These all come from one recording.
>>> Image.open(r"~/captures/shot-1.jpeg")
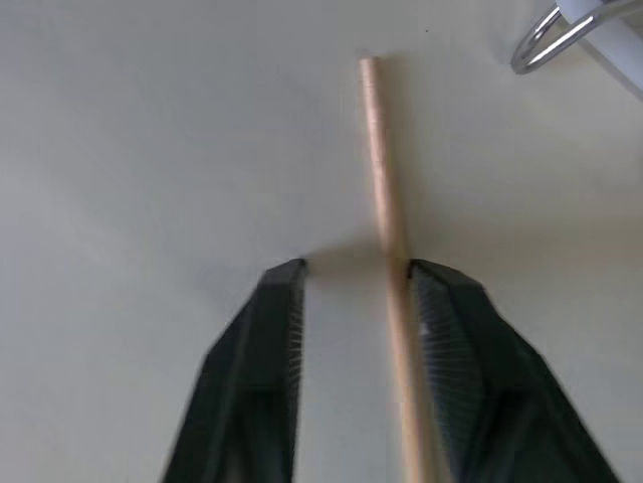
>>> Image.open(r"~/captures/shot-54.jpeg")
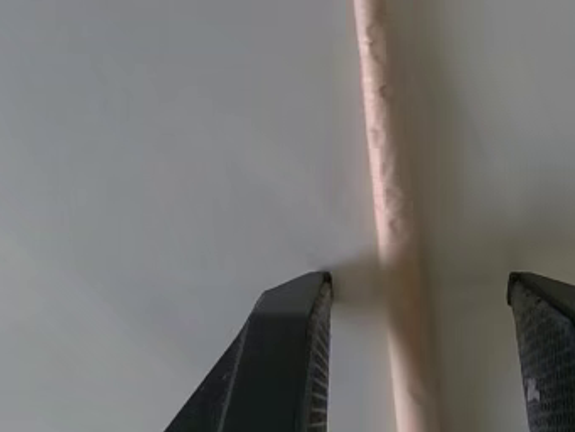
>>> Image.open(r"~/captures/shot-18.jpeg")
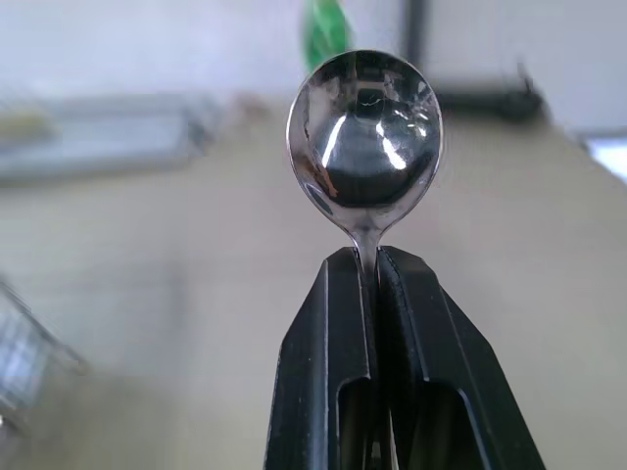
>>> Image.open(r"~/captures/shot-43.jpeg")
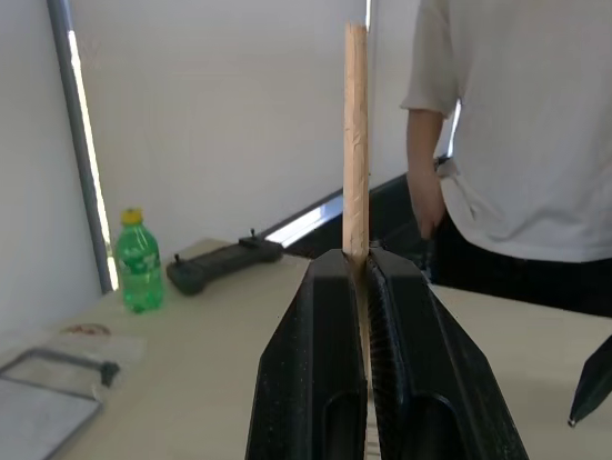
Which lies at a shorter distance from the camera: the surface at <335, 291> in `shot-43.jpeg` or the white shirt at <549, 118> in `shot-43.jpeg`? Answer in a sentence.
Depth-wise, of the surface at <335, 291> in `shot-43.jpeg` and the white shirt at <549, 118> in `shot-43.jpeg`, the nearer is the surface at <335, 291> in `shot-43.jpeg`.
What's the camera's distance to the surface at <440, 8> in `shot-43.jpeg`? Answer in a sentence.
The image puts the surface at <440, 8> in `shot-43.jpeg` at a depth of 77.5 centimeters.
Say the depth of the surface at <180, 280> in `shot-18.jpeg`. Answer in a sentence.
The camera sees the surface at <180, 280> in `shot-18.jpeg` at a depth of 29.9 centimeters.
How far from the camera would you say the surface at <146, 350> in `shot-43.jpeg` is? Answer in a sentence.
In camera coordinates, the surface at <146, 350> in `shot-43.jpeg` has a depth of 58.9 centimeters.
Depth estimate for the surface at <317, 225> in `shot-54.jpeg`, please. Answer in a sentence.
Seen from the camera, the surface at <317, 225> in `shot-54.jpeg` lies at a depth of 10.2 centimeters.
